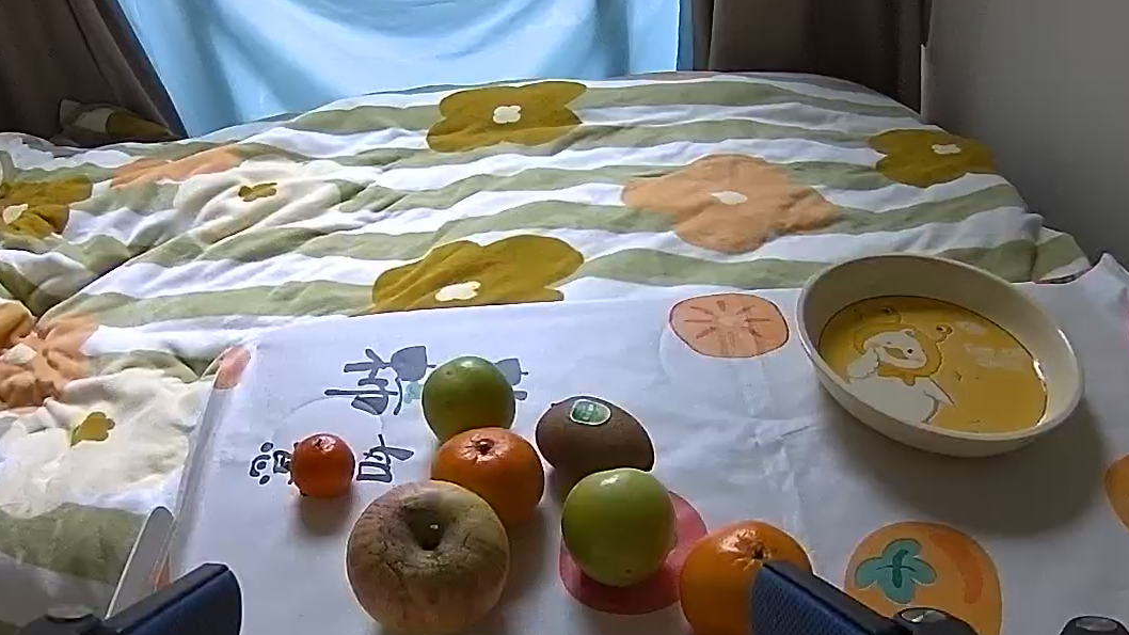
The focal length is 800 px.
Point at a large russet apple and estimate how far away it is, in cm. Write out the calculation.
Location: (429, 552)
Edge pixels: (346, 558), (508, 558)
Apparent span = 508 - 346 = 162 px
Actual span ≈ 7.1 cm
Distance from the camera = focal length · actual span / apparent span = 800 · 7.1 / 162 = 35.1 cm
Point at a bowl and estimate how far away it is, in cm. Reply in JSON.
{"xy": [926, 349], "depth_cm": 47.7}
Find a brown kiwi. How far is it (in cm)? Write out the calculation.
Location: (583, 437)
Edge pixels: (537, 444), (643, 428)
Apparent span = √((643 - 537)² + (444 - 428)²) = 107 px
Actual span ≈ 5.7 cm
Distance from the camera = focal length · actual span / apparent span = 800 · 5.7 / 107 = 42.6 cm
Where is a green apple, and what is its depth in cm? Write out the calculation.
Location: (618, 513)
Edge pixels: (617, 469), (617, 585)
Apparent span = 585 - 469 = 116 px
Actual span ≈ 5.4 cm
Distance from the camera = focal length · actual span / apparent span = 800 · 5.4 / 116 = 37.2 cm
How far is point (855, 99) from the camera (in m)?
1.316
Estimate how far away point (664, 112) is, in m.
1.269
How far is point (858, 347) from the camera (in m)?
0.487
